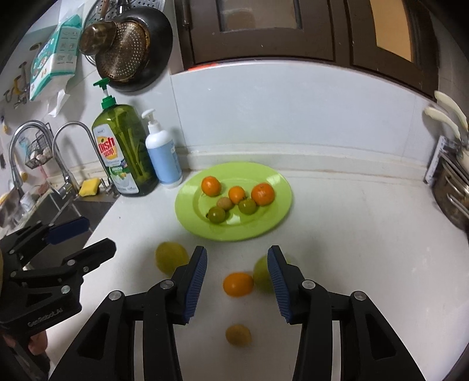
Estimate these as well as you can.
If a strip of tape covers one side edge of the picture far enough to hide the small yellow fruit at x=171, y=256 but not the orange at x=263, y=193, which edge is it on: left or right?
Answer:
left
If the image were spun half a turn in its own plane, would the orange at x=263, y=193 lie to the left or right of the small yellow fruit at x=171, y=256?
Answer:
left
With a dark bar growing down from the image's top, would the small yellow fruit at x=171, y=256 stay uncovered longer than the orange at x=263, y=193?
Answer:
yes
